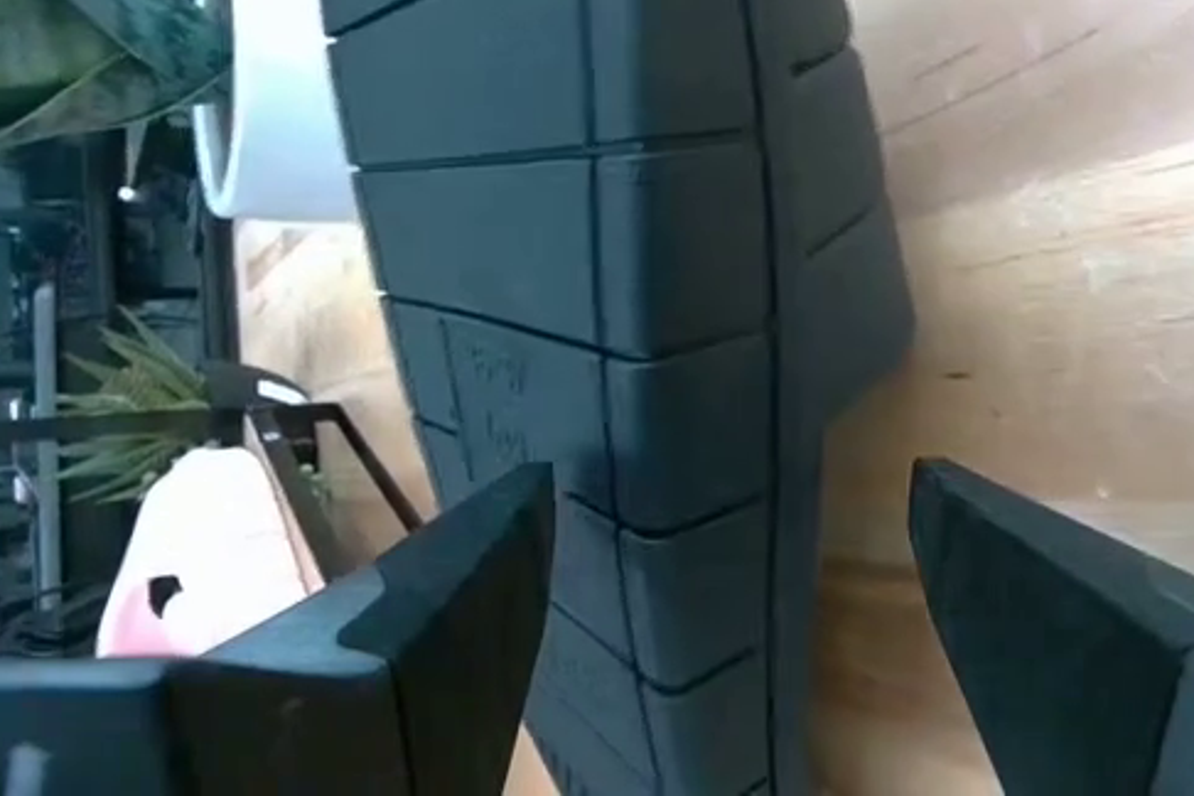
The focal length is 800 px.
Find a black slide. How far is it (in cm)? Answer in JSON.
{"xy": [610, 121], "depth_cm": 8.8}
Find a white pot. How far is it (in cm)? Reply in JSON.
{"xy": [266, 133], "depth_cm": 23.4}
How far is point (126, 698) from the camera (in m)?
0.034
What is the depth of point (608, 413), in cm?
10.4
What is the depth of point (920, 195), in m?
0.138
